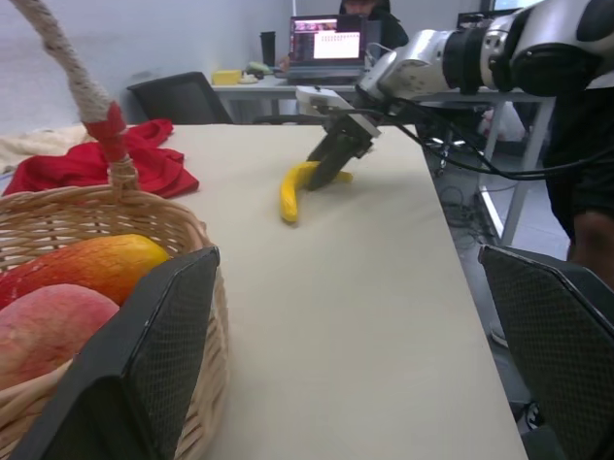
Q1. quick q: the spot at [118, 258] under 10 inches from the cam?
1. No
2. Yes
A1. 2

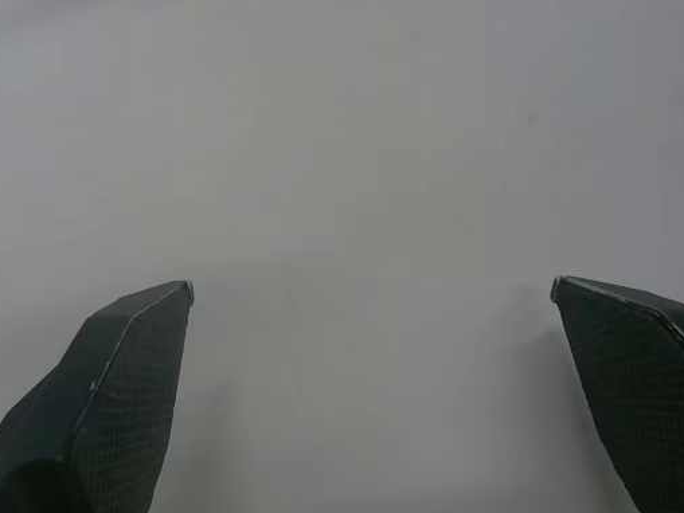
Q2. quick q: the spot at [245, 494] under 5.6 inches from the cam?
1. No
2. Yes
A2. 2

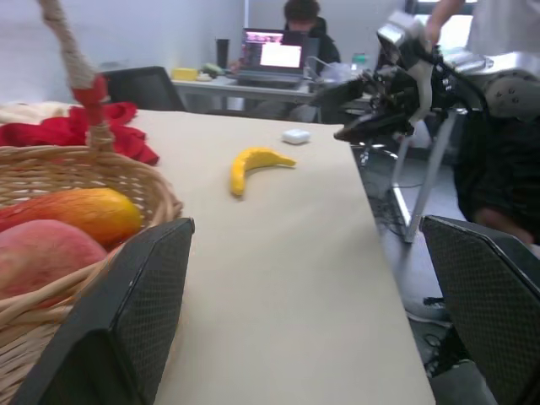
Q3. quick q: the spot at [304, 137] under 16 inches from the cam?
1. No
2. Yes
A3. 1

